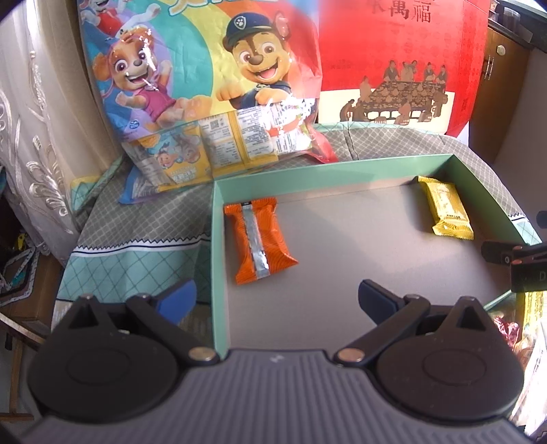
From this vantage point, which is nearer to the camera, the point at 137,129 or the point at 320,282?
the point at 320,282

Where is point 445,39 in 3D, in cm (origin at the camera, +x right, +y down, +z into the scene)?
(35.9, -38.1, 34.1)

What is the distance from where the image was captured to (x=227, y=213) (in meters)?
0.338

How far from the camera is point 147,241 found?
0.328m

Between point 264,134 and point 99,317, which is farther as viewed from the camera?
point 264,134

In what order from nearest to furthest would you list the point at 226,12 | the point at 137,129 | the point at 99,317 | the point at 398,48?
the point at 99,317, the point at 226,12, the point at 137,129, the point at 398,48

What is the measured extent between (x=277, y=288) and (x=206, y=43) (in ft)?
1.164

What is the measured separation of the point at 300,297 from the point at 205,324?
0.349 feet

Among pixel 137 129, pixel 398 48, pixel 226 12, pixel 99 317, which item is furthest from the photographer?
pixel 398 48

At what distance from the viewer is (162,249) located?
32.3 centimetres

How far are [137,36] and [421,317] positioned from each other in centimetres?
43.4

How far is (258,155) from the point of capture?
0.386 meters

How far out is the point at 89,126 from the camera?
0.400m

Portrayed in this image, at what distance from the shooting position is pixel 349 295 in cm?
26.0

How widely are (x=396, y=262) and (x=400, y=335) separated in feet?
0.789

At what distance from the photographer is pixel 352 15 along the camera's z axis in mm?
314

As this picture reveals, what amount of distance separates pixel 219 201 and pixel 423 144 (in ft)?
1.357

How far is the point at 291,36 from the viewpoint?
0.321 metres

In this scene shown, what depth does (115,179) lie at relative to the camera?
17.24 inches

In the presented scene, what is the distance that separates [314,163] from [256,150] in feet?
0.336

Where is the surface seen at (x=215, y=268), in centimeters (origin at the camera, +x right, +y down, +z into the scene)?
(-5.9, 4.8, 24.2)

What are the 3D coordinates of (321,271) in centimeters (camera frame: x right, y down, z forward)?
(5.2, 5.9, 28.4)

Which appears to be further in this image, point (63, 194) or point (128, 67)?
point (63, 194)
